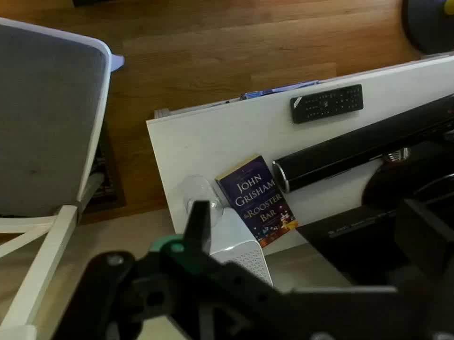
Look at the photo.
| required jaw opening for the black remote | 2.2 inches |
| direct distance the soundbar seen at (397,131)–the book seen at (256,199) | 13.1 inches |
| the black remote estimated length | 6.4 inches |
